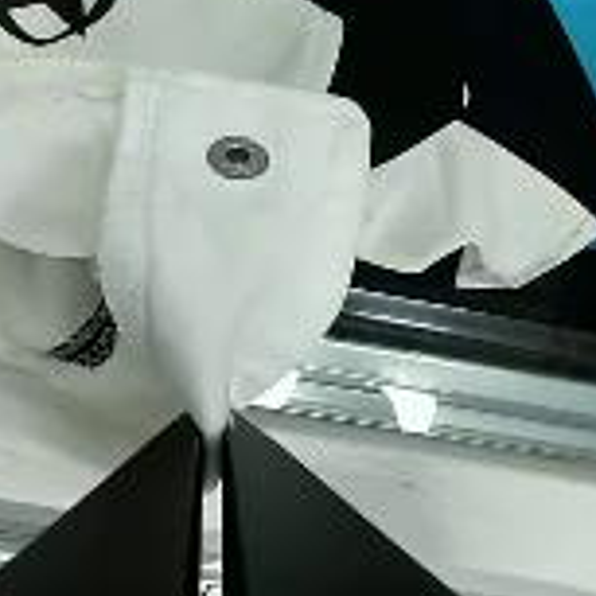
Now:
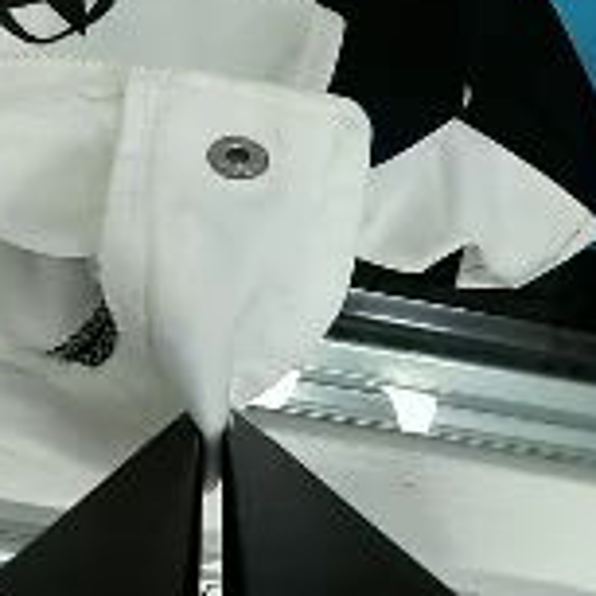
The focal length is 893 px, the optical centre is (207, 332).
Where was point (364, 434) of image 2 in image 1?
[364, 434]
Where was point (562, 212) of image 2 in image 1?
[562, 211]
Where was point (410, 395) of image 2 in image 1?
[411, 395]
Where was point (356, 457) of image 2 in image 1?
[356, 457]
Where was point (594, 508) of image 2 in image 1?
[595, 508]
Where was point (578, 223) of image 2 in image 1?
[578, 223]
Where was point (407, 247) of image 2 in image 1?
[406, 247]
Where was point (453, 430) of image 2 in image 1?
[454, 430]
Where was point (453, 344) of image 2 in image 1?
[454, 344]
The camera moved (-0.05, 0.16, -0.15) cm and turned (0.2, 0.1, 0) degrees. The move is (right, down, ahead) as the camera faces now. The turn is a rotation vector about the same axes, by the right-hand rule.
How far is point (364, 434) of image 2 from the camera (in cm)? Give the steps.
Same point in image 1: (364, 434)
Lens distortion: small
Without the rotation = (364, 434) rotated by (-0.2, -0.1, 0) degrees = (362, 437)
Disparity in y = 437 - 434 = 3 px, too small to triangulate
Depth by eye ~ 41.3 cm
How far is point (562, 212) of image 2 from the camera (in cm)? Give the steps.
Same point in image 1: (562, 211)
Lens distortion: small
Without the rotation = (562, 211) rotated by (-0.2, -0.1, 0) degrees = (560, 214)
Disparity in x = 560 - 562 = -2 px, too small to triangulate
Depth by eye ~ 34.9 cm
